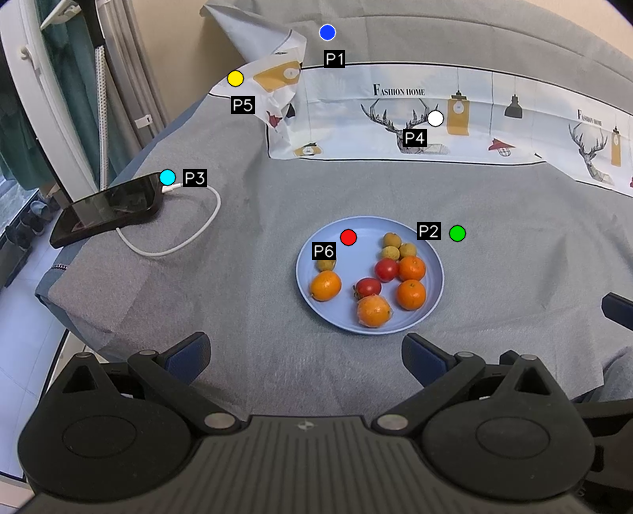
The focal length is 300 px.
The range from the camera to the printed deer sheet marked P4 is 61.2 cm.
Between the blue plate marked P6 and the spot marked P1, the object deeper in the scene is the spot marked P1.
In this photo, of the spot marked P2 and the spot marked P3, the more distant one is the spot marked P2.
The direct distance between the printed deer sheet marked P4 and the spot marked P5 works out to 47.4 cm.
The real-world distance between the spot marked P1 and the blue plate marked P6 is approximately 48.9 cm.
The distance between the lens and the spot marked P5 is 50.6 cm.
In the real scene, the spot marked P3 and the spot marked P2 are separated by 43.0 cm, point to point.
